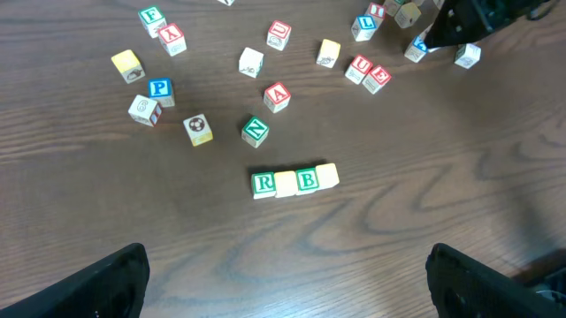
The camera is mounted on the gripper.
Operator: If the photo is cropped starting at the upper edge, would the pale yellow-faced cube at x=286, y=177 be removed before the plain block at x=197, y=127?
Robot: no
Operator: Which way should a virtual pan shift the view, right or left, so that the plain block at x=197, y=127 drifts toward the centre?
Robot: left
Operator: Suppose the image is cut down the middle and the two halves trade places. Would the plain block at x=197, y=127 then sit in the right-hand half?
Robot: yes
Operator: If someone wants to set a spoon beside the pale yellow cube at x=327, y=172 on the side opposite the gripper, which side, left or right, in the camera's view should they use?
Robot: right
Operator: To close up the packing gap between the gripper and the pale yellow cube at x=327, y=172, which direction should the pale yellow cube at x=327, y=172 be pushed, as seen from the camera, left or right?
Robot: left
